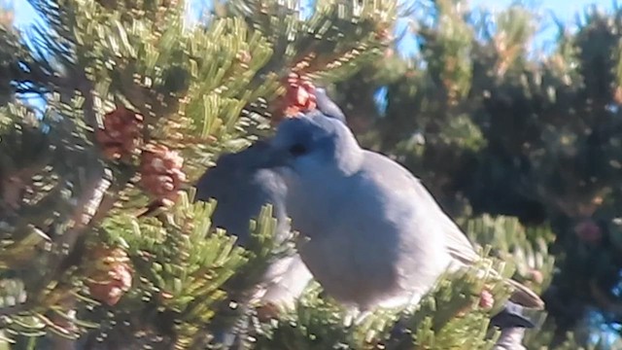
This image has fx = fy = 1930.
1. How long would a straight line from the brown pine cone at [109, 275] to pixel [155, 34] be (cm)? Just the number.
19
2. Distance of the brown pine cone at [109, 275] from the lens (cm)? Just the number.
146
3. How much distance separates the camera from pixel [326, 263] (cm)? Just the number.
207
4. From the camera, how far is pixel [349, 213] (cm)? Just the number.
215
